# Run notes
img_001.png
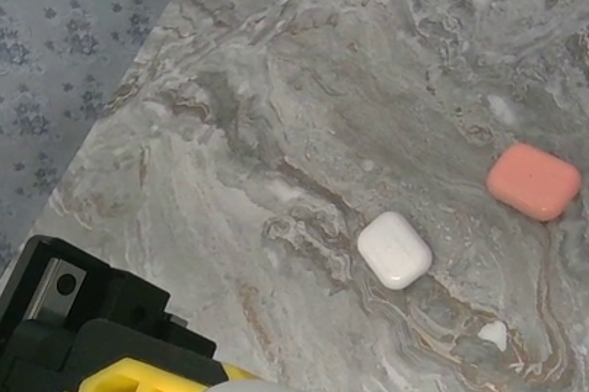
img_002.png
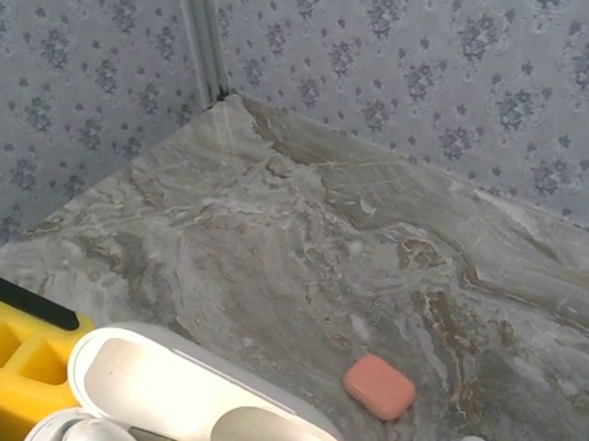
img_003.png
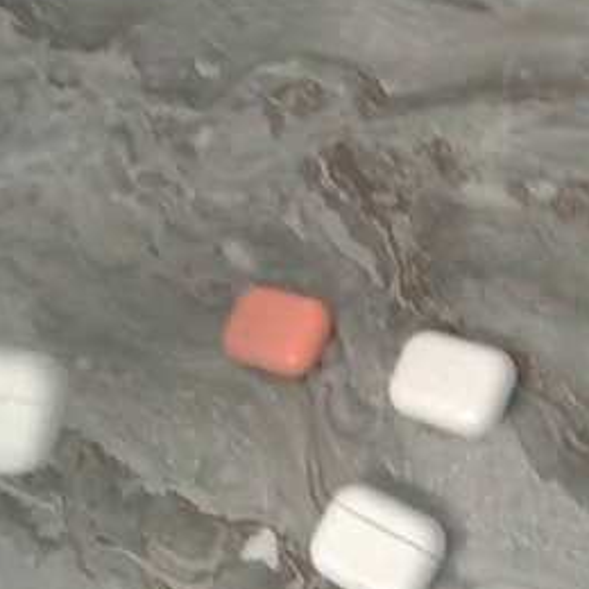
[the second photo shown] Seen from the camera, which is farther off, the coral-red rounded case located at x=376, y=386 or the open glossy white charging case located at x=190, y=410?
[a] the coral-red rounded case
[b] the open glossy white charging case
a
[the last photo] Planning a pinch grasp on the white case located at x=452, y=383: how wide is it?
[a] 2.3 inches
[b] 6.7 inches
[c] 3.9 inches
a
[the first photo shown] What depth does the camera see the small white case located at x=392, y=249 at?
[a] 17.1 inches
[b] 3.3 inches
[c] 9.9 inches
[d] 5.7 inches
a
